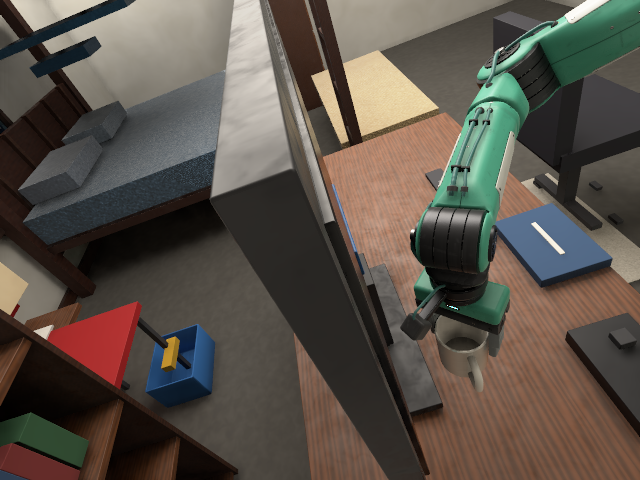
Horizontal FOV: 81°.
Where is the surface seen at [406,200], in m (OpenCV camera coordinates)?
(0.283, -0.129, 1.225)

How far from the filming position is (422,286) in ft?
1.648

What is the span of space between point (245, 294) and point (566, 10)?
4069mm

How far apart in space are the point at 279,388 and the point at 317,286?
5.503 ft

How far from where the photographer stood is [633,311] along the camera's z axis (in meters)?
0.766

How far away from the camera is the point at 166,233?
116.73 inches

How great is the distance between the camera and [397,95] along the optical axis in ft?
8.284

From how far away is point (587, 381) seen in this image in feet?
2.306

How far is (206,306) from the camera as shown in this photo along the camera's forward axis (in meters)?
2.239

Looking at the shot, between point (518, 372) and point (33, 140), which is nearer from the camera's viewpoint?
point (518, 372)

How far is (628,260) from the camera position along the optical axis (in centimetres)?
162.4

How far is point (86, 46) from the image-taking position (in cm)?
277.4

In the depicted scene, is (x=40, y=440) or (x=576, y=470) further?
(x=40, y=440)

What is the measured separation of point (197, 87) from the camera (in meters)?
3.231

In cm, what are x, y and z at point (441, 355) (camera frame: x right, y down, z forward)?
(18.6, 17.7, 57.3)

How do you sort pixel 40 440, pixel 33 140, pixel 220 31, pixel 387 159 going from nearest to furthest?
pixel 40 440 < pixel 387 159 < pixel 33 140 < pixel 220 31

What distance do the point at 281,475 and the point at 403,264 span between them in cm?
101.1

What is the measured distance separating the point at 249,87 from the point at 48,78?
4064 millimetres

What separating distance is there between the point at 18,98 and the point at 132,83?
152.3cm

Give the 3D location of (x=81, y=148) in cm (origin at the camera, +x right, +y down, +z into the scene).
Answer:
(-160.4, -61.5, 251.9)

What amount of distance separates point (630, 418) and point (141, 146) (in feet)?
9.227

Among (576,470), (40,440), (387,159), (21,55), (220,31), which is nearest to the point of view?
(576,470)

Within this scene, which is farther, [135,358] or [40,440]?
[135,358]
